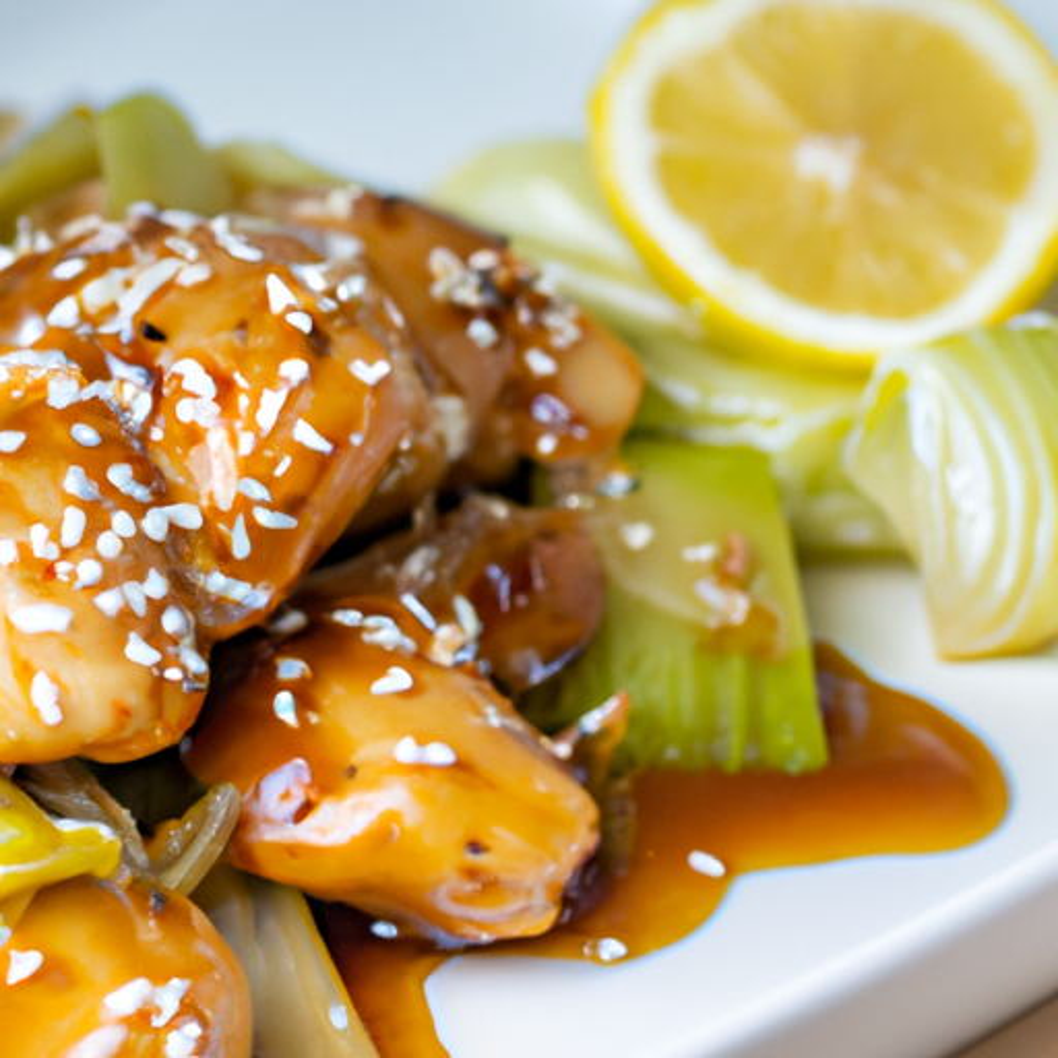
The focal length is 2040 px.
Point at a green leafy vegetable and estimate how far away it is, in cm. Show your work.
Pixel: (699, 618)
Edge pixels: (678, 445), (716, 763)
Apparent size = √((716 − 678)² + (763 − 445)²) = 320 px
Actual size ≈ 3.8 cm
Depth = focal length × actual size ÷ apparent size = 2040 × 3.8 ÷ 320 = 24.2 cm
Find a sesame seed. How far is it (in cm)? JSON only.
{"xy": [42, 618], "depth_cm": 19.0}
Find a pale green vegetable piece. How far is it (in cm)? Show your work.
Pixel: (674, 339)
Edge pixels: (484, 153), (897, 546)
Apparent size = √((897 − 484)² + (546 − 153)²) = 570 px
Actual size ≈ 7.6 cm
Depth = focal length × actual size ÷ apparent size = 2040 × 7.6 ÷ 570 = 27.2 cm
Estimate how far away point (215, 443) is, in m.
0.202
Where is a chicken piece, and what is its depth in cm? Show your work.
Pixel: (480, 339)
Edge pixels: (331, 191), (592, 455)
Apparent size = √((592 − 331)² + (455 − 191)²) = 371 px
Actual size ≈ 4.4 cm
Depth = focal length × actual size ÷ apparent size = 2040 × 4.4 ÷ 371 = 24.2 cm
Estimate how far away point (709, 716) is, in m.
0.237
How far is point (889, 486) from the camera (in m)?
0.253
